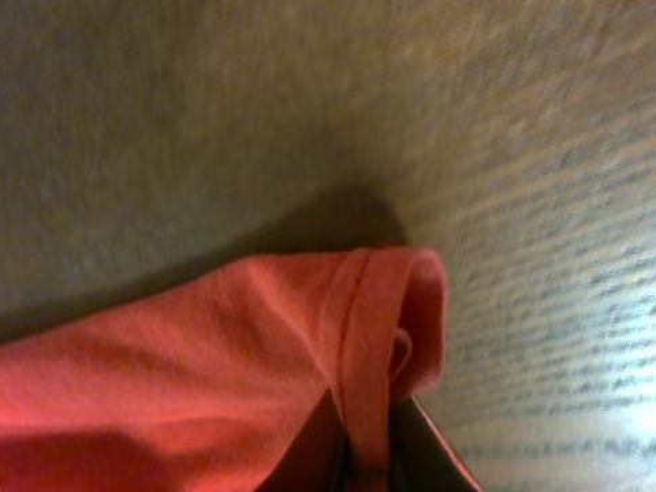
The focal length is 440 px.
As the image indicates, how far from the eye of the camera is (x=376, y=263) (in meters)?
0.086

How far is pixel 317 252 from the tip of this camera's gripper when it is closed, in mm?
35

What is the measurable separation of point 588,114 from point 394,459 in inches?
2.74

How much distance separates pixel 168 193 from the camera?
10.2cm

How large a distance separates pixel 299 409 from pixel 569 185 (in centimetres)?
7.6

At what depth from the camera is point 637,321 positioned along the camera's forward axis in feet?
0.276

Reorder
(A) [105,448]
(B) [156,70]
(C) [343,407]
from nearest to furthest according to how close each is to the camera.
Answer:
(C) [343,407] → (B) [156,70] → (A) [105,448]

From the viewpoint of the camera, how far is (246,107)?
3.65 inches

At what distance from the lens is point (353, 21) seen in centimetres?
8.4

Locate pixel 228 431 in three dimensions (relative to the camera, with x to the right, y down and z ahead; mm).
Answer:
(-24, 46, 113)

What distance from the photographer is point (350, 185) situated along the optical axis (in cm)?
9.2

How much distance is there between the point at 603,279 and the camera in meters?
0.084

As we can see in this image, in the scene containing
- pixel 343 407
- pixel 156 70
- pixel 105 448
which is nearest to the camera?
pixel 343 407

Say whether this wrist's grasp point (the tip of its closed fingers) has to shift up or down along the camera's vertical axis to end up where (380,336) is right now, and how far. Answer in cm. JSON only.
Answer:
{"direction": "up", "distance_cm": 1.8}

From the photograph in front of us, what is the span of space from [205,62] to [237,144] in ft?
0.057

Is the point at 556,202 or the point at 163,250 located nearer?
the point at 556,202

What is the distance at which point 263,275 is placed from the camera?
0.097 meters

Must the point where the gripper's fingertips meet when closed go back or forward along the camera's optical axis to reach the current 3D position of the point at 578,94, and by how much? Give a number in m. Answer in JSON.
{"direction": "back", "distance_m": 0.017}

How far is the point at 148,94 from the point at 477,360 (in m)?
0.091

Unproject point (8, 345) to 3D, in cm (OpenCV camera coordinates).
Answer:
(-8.3, 2.6, 12.3)

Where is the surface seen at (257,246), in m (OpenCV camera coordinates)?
(-0.015, 0.000, 0.100)

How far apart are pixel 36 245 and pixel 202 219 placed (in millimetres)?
46

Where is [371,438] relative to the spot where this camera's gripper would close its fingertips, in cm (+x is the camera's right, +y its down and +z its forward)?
(-0.1, -0.4, -2.4)

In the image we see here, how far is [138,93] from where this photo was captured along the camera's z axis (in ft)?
0.321

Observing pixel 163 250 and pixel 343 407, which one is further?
pixel 163 250

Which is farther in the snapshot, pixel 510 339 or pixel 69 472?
pixel 69 472

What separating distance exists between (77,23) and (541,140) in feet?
0.322
